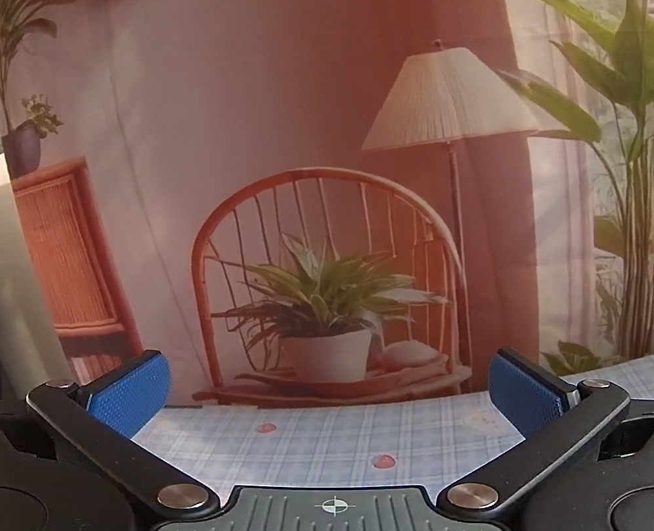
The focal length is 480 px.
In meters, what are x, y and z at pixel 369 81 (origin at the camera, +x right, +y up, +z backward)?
(0.056, 0.241, -0.616)

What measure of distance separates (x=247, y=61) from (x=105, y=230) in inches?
14.06

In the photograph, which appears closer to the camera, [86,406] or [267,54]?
[86,406]

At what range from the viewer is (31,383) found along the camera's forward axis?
139.6cm

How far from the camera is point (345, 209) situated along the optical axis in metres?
0.68

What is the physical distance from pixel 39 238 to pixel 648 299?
40.51 inches

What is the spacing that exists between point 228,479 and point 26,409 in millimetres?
531

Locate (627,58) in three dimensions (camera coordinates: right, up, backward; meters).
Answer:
(0.422, 0.282, -0.550)

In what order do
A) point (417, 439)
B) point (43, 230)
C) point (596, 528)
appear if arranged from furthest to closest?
point (43, 230)
point (417, 439)
point (596, 528)

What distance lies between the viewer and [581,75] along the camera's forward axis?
572 millimetres

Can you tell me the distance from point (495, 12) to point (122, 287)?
2.327 feet

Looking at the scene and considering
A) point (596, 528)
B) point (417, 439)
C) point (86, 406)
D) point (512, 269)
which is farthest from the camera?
point (512, 269)

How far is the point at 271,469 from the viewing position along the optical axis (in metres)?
0.56

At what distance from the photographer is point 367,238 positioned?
0.69m

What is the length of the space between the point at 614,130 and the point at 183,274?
2.233 feet

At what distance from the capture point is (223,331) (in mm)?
779

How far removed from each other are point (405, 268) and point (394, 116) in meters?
0.22

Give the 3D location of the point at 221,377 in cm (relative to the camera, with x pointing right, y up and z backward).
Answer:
(-17.9, -19.2, -81.4)

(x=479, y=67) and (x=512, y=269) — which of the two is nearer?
(x=479, y=67)

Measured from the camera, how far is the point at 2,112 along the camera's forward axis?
2.322ft

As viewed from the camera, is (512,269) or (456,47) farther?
(512,269)

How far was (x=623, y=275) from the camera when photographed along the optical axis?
0.66 m

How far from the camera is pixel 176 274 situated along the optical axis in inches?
29.74
